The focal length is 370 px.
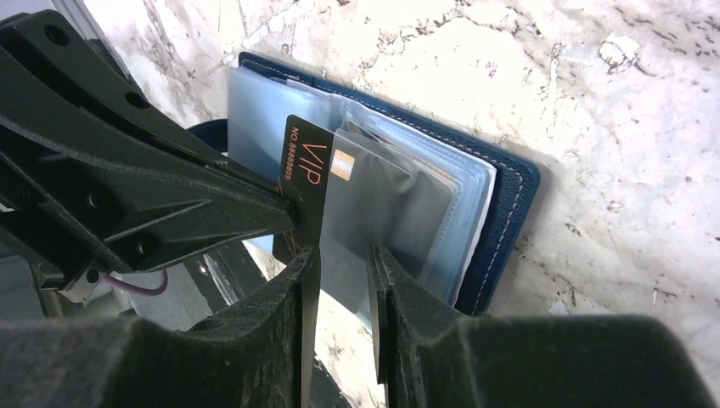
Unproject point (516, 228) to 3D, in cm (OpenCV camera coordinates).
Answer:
(4.6, 0.6, 10.9)

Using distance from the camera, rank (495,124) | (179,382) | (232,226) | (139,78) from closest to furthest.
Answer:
(179,382) < (495,124) < (232,226) < (139,78)

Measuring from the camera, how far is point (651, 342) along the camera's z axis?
0.106 feet

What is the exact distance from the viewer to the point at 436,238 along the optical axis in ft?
0.41

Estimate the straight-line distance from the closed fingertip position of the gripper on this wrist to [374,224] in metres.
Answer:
0.02

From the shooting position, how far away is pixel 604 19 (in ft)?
0.28

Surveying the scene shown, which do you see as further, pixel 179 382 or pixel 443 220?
pixel 443 220

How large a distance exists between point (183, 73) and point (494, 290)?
0.833 feet

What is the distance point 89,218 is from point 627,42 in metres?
0.19

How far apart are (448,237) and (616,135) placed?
5.5 centimetres

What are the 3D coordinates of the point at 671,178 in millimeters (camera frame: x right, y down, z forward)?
(72, -7, 85)

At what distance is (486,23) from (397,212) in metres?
0.07

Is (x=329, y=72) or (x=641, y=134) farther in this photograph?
(x=329, y=72)

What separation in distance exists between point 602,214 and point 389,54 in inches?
3.40

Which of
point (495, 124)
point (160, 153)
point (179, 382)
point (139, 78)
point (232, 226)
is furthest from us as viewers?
point (139, 78)

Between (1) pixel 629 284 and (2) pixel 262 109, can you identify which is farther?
(2) pixel 262 109

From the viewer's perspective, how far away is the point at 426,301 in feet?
0.29

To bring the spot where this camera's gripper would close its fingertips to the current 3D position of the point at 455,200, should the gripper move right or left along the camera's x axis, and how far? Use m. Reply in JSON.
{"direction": "right", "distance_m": 0.036}

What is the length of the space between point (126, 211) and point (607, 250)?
179 mm

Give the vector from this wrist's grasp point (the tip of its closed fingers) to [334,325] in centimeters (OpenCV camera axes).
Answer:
(-0.9, 4.8, 5.8)

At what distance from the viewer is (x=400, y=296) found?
0.09 m

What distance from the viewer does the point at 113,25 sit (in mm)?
346

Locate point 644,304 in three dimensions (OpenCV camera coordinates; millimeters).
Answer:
(74, 26, 96)

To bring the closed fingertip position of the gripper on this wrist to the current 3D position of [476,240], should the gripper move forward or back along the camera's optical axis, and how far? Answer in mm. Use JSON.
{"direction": "back", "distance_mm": 31}

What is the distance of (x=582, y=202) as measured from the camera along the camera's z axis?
0.10 metres

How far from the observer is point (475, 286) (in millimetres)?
124

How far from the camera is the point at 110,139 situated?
133mm
